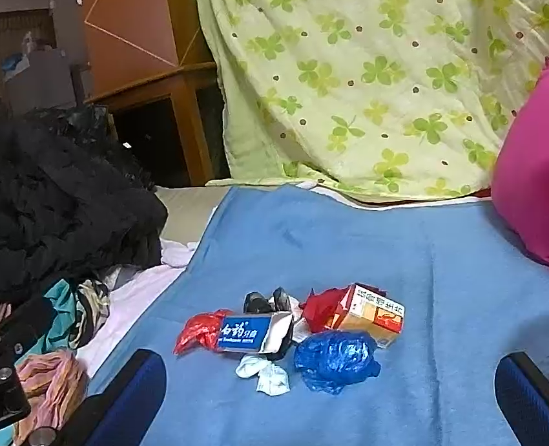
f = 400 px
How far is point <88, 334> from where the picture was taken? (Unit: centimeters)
68.5 centimeters
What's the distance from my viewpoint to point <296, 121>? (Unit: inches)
44.1 inches
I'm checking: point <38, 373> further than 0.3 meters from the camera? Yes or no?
yes
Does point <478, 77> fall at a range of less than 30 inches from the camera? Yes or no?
no
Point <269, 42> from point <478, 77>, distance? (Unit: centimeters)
64.6 centimeters
